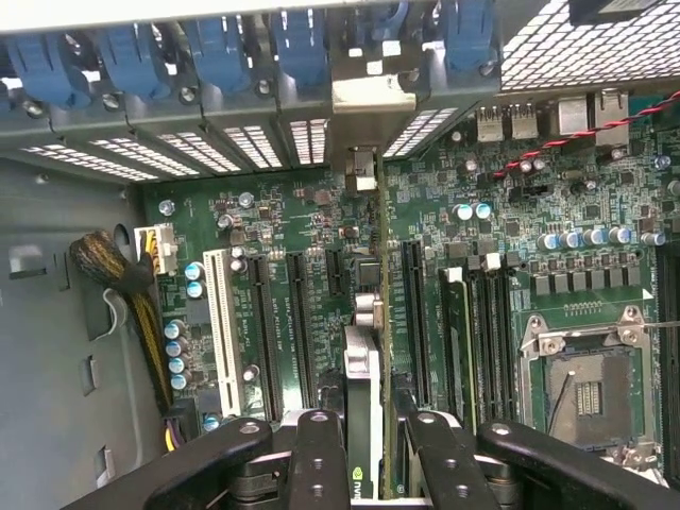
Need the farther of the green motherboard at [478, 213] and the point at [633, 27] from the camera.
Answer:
green motherboard at [478, 213]
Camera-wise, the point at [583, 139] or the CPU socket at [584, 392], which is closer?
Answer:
point at [583, 139]
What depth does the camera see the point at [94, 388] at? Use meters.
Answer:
0.168
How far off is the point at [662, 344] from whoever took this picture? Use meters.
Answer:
0.236
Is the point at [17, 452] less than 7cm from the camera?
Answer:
No.
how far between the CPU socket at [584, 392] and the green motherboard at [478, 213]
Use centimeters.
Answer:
12.1
